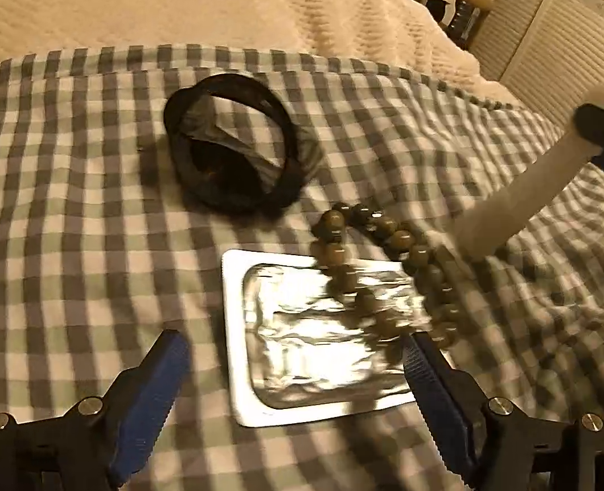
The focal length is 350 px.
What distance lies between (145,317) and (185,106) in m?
0.095

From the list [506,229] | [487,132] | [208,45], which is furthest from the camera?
[487,132]

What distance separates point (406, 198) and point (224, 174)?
0.096m

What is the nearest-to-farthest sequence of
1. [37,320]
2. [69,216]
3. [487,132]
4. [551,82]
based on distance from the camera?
[37,320]
[69,216]
[487,132]
[551,82]

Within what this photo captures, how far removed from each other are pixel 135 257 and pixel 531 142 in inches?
12.10

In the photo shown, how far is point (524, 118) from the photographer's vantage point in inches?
10.45

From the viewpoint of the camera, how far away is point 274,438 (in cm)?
10.8

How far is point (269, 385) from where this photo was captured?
0.119 meters

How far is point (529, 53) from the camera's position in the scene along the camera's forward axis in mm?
1616

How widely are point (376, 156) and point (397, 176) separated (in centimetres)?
1.9

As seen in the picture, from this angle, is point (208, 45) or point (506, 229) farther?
point (208, 45)

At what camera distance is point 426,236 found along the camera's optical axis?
176 millimetres

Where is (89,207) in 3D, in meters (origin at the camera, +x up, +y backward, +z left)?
(0.017, -0.135, 0.095)

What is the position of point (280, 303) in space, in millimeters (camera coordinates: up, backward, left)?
(-23, -140, 9)

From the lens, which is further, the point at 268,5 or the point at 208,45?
the point at 268,5

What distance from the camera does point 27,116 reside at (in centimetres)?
14.4

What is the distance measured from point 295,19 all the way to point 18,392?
332mm

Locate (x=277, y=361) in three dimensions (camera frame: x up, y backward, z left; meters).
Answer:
(-0.043, -0.126, 0.009)

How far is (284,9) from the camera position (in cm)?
26.8

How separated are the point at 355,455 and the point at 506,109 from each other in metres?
0.311

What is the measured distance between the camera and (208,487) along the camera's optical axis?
0.297ft

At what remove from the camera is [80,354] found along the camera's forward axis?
0.104 metres

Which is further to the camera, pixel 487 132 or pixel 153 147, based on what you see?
pixel 487 132
